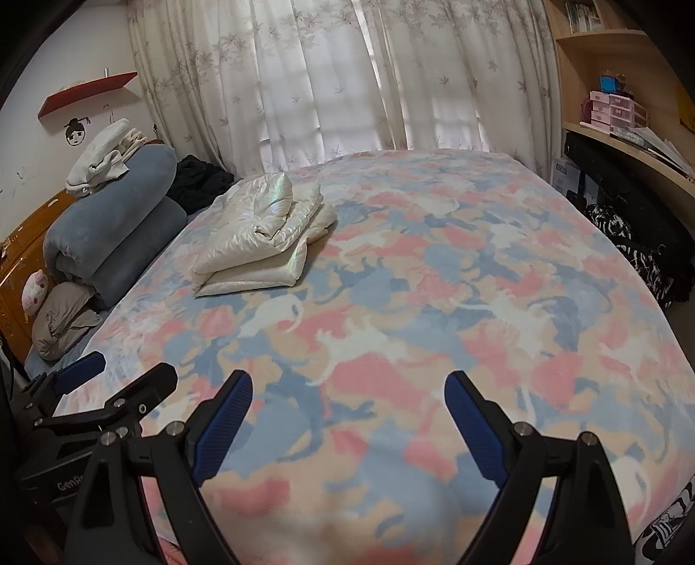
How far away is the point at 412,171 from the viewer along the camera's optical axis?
0.892m

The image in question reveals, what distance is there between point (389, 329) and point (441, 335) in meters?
0.070

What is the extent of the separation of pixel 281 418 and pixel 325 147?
1.429 meters

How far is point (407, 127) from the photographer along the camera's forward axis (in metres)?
1.153

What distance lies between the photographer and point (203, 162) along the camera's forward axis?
1.230 meters

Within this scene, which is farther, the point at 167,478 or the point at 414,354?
the point at 414,354

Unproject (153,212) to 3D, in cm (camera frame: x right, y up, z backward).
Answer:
(-79.5, 35.6, -83.4)

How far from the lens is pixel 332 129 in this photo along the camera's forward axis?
4.006ft

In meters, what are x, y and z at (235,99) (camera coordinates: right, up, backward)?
(-0.616, 1.095, -1.053)

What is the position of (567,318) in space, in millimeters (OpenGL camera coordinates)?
(315, -27, -286)

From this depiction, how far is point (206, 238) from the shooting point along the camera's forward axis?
794 mm

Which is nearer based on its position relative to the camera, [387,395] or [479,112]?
[387,395]

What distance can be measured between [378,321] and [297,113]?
4.375 feet

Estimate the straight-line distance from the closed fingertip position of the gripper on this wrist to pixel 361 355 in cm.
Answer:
20.0

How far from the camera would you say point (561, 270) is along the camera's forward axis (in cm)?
36.8

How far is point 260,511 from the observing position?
17.7cm

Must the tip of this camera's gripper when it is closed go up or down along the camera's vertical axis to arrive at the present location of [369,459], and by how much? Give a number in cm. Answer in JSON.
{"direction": "down", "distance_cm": 11.6}

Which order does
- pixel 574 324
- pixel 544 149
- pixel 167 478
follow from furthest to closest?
pixel 544 149 → pixel 574 324 → pixel 167 478

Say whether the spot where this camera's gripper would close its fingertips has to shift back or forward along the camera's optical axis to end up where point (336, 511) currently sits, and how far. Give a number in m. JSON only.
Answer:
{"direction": "forward", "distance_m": 0.048}

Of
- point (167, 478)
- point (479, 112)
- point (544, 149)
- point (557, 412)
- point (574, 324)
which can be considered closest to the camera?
point (167, 478)

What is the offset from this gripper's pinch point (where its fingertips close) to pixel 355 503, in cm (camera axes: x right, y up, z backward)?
(0.5, -14.1, -5.4)

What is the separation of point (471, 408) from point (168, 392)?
5.45 inches

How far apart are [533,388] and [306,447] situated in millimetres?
253

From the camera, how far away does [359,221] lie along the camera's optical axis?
642mm

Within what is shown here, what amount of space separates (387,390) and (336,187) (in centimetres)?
78.7

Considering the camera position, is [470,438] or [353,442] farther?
[353,442]

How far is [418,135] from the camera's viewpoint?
3.860 feet
